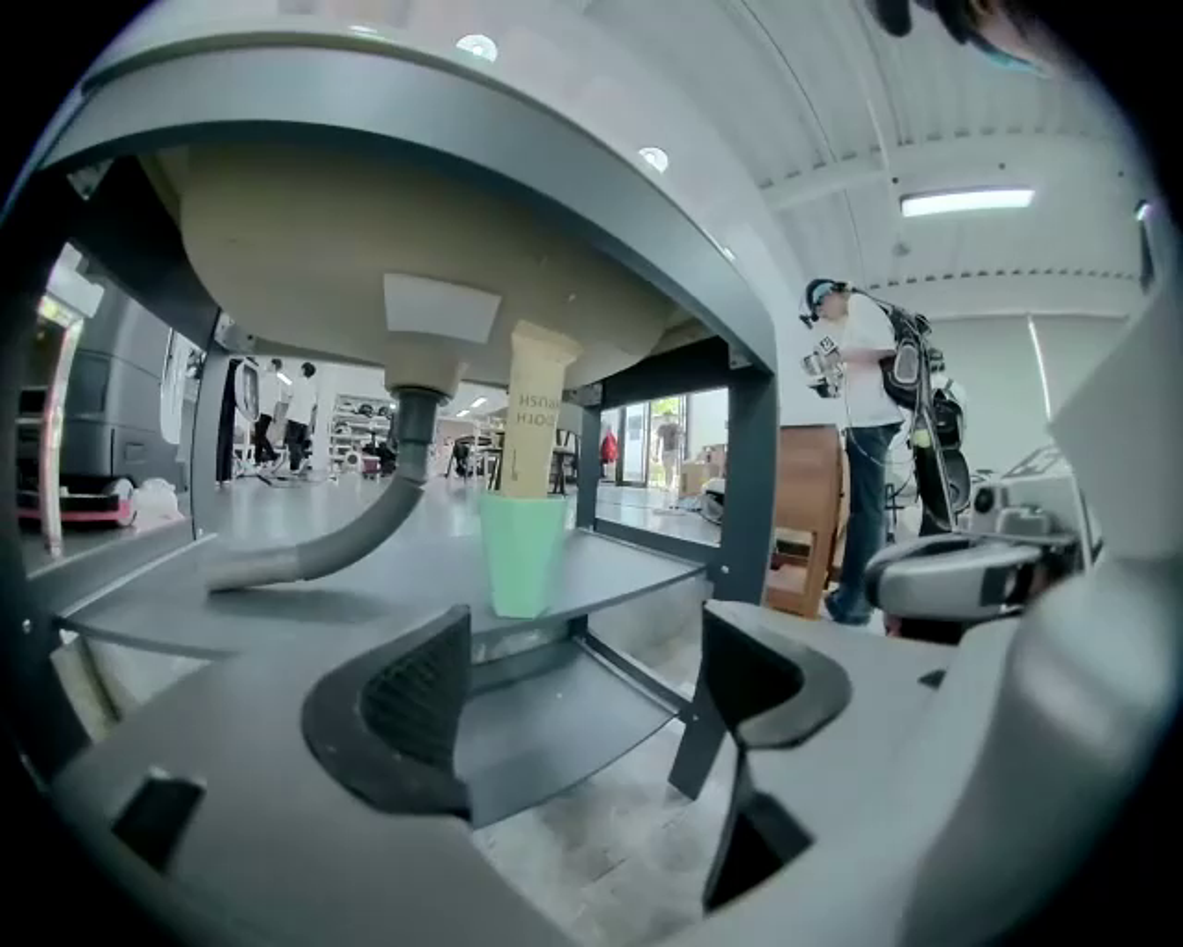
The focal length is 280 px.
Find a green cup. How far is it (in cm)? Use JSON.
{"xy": [524, 552], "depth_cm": 18.8}
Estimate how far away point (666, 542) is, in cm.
41.2
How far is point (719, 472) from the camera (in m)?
3.35
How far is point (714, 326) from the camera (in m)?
0.21
